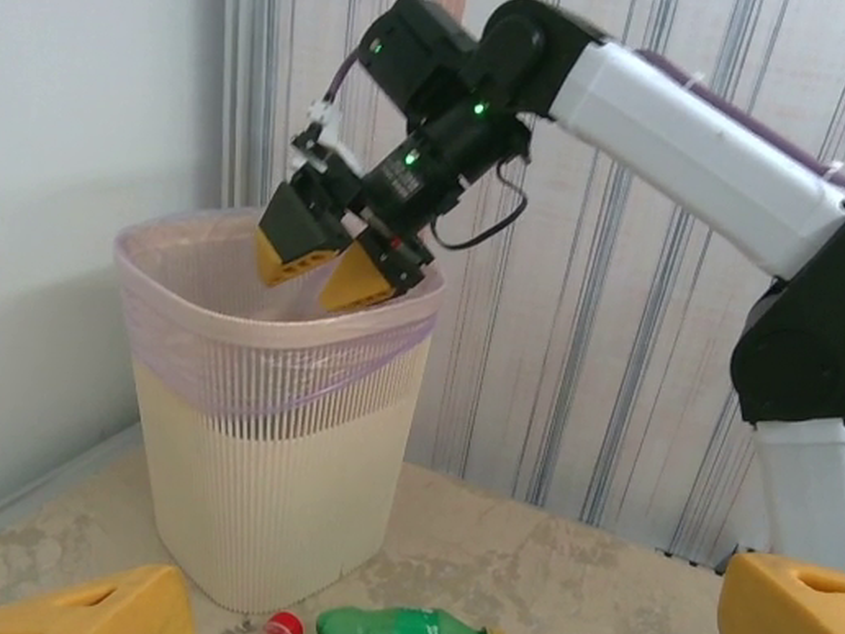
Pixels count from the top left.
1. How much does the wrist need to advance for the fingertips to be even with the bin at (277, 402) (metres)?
Around 0.335 metres
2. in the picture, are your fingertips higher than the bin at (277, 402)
No
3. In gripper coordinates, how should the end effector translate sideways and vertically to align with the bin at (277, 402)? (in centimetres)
Left by 12.5 centimetres, down by 16.6 centimetres
